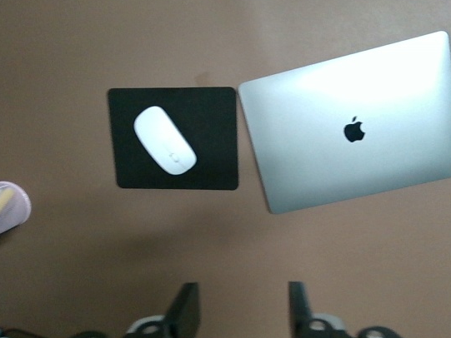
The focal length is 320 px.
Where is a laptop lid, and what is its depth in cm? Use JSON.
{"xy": [358, 124], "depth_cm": 48.0}
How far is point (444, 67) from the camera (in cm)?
45.3
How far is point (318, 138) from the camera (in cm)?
48.9
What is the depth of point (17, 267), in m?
0.59
